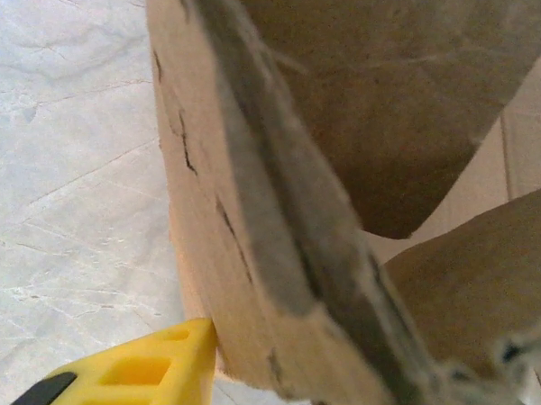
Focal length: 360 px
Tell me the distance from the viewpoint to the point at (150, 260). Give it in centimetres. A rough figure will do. 18 centimeters.
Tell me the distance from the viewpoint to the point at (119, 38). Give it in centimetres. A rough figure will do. 22 centimeters.
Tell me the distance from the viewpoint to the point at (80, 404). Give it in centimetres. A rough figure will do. 6 centimeters.
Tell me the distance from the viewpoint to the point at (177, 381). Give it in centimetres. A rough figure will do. 6 centimeters.
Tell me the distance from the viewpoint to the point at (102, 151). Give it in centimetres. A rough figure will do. 19 centimeters.
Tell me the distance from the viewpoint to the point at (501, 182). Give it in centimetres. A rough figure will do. 26 centimeters.
